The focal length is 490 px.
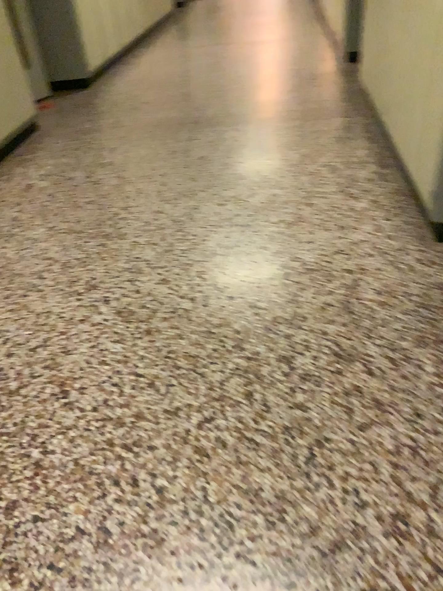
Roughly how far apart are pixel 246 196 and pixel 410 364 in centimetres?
147

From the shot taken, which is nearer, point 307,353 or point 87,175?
point 307,353

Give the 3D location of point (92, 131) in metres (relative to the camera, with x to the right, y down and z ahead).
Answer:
(-1.05, -1.28, 4.00)

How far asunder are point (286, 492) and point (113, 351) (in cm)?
83

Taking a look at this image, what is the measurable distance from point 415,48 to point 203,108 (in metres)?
2.31

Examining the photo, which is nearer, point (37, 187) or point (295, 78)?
point (37, 187)

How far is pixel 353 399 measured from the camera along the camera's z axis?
1.52 m

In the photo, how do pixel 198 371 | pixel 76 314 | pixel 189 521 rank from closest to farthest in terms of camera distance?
pixel 189 521 → pixel 198 371 → pixel 76 314

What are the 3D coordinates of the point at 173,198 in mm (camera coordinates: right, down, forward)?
(-273, -521, 2824)

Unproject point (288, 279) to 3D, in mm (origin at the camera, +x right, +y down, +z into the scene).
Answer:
(288, -41, 2080)

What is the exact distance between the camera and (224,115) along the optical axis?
13.4ft

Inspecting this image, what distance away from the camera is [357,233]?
7.64 ft

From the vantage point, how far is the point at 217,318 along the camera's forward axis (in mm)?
1913

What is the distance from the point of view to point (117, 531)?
1.25 metres

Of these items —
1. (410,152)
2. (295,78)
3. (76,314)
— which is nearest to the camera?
(76,314)

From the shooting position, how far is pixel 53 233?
262 centimetres

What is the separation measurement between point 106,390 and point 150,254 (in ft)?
2.81

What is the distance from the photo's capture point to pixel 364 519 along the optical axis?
1215mm

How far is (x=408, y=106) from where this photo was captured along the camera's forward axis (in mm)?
2430

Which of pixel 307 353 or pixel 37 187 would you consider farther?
pixel 37 187

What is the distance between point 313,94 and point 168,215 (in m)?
2.37

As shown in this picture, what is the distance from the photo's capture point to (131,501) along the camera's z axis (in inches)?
51.9

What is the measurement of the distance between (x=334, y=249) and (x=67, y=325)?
1.21 m
